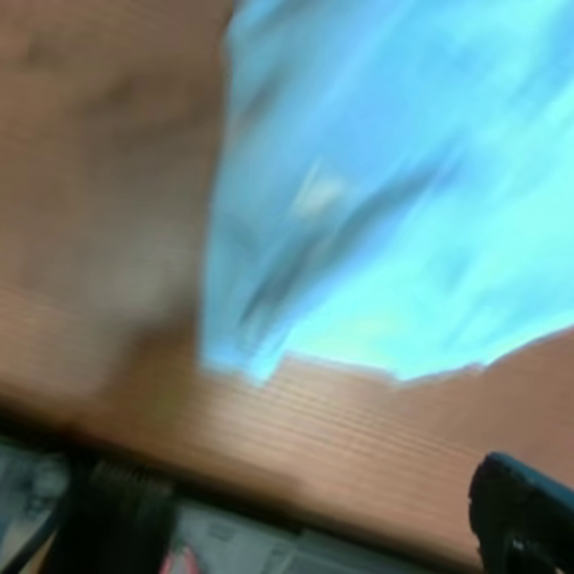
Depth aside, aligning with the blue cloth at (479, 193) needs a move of 9.9 cm right and 1.5 cm up.
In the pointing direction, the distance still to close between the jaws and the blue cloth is 13.2 cm.
